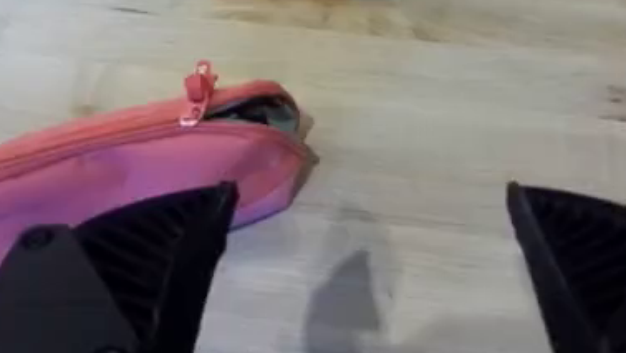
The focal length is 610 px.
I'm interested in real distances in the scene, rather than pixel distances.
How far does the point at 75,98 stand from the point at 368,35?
21.9cm

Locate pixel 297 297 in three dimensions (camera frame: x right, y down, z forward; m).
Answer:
(-0.009, 0.078, 0.402)

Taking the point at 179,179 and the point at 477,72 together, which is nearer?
the point at 179,179

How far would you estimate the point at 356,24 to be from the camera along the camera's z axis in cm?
44.4

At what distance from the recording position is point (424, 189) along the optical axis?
1.340ft

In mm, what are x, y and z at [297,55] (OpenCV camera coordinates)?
(-11, -89, 444)

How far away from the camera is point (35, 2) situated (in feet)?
1.582

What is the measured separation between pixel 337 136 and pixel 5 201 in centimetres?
20.4

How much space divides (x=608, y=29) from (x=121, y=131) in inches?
13.35

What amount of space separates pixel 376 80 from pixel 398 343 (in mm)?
181

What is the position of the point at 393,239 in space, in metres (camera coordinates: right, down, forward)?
(0.054, 0.042, 0.403)

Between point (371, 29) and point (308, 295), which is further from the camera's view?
point (371, 29)

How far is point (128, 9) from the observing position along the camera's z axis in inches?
18.53

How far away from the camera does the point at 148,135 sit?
34.6 cm

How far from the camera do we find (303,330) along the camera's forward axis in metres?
0.396

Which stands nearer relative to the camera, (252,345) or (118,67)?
(252,345)

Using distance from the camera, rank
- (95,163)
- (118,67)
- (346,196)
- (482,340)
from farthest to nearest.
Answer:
1. (118,67)
2. (346,196)
3. (482,340)
4. (95,163)

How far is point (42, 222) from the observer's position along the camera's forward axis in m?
0.374

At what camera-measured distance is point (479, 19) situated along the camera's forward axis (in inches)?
17.08

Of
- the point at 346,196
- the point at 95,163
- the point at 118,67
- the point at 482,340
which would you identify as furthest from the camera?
the point at 118,67

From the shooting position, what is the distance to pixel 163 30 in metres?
0.462

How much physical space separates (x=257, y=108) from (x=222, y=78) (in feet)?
0.274

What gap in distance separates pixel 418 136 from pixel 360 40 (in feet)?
0.280
